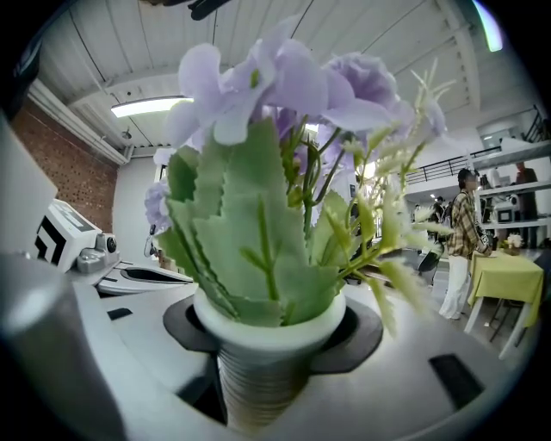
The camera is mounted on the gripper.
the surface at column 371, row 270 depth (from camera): 2.12 m
